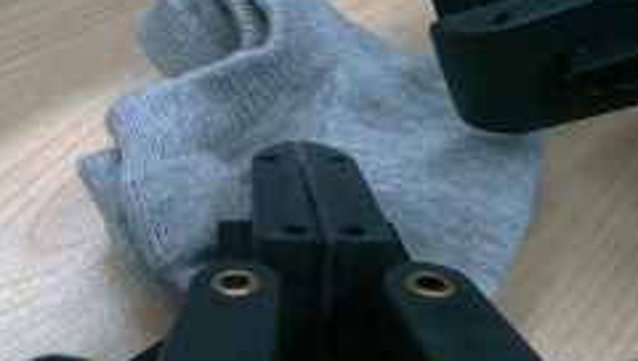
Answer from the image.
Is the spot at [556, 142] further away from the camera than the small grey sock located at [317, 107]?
yes
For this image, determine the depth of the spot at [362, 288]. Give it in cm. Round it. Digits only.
7
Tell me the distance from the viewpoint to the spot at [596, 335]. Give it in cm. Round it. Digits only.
13
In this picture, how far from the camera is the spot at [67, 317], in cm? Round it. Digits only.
10
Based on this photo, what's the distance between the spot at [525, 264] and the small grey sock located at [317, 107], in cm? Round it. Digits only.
6
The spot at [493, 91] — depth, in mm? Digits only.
102
